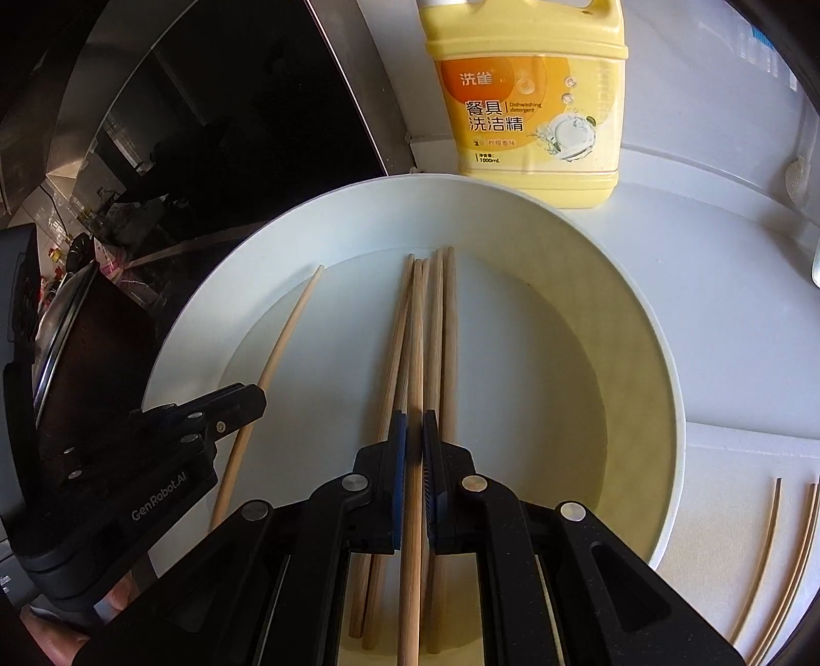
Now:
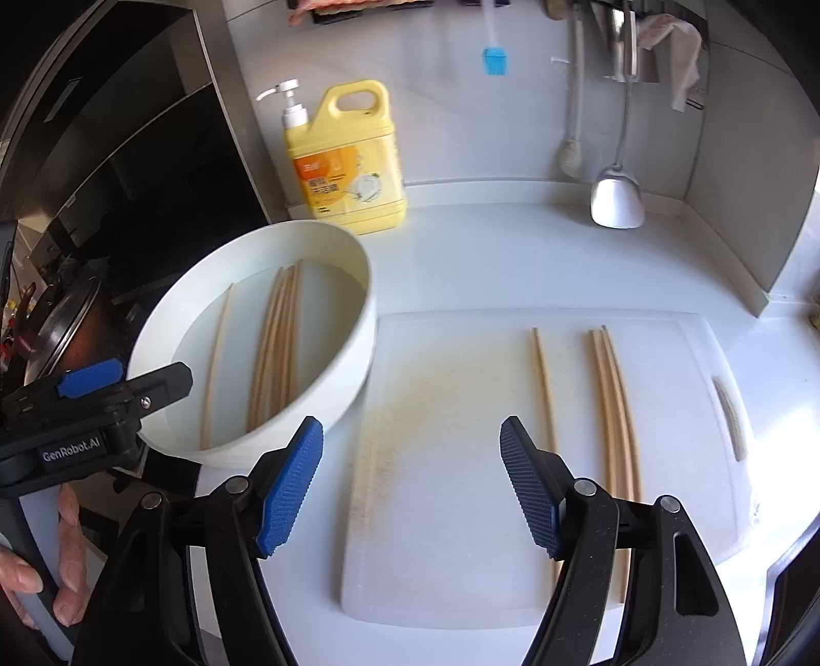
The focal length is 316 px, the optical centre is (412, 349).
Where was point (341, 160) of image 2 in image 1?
[537, 78]
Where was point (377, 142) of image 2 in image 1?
[604, 66]
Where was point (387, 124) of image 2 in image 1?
[620, 42]
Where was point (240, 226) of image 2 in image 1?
[331, 168]
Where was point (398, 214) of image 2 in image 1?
[605, 191]
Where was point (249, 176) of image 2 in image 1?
[349, 86]
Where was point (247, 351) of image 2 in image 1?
[345, 439]
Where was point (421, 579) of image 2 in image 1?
out of view
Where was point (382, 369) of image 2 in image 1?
hidden
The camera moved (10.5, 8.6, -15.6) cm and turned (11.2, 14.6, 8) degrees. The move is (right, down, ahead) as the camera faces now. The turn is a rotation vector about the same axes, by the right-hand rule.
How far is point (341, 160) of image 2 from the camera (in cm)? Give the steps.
In image 1: (537, 78)
Lens distortion: too large to triangulate
Depth ≈ 33.3 cm
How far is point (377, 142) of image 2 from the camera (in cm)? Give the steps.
In image 1: (604, 66)
Lens distortion: too large to triangulate
Depth ≈ 32.2 cm
